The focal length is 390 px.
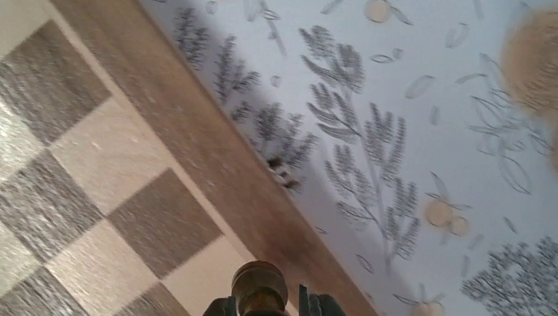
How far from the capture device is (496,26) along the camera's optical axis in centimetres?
16.1

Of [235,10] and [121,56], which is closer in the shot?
[121,56]

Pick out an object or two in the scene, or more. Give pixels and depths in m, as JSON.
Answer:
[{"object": "square chequered wooden chessboard", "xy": [180, 120], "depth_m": 0.132}]

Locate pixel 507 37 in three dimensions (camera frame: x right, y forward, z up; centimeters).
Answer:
(9.3, 16.1, 4.9)

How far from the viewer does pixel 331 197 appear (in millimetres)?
164

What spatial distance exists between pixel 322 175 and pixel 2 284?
129 millimetres

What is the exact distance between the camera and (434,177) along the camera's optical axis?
0.546 ft

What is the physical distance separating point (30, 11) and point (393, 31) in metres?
0.131

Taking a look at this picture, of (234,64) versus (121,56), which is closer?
(121,56)

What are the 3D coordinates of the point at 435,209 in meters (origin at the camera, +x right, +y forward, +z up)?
(0.068, 0.168, -0.022)

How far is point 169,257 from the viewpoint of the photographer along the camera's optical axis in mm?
137

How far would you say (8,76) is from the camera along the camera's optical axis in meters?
0.126

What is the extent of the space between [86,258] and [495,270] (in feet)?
0.568

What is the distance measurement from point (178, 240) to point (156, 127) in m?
0.041

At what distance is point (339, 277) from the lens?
0.143 m

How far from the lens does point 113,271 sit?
13.6 centimetres

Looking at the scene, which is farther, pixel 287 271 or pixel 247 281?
pixel 287 271

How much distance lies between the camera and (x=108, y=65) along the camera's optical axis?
0.128 metres
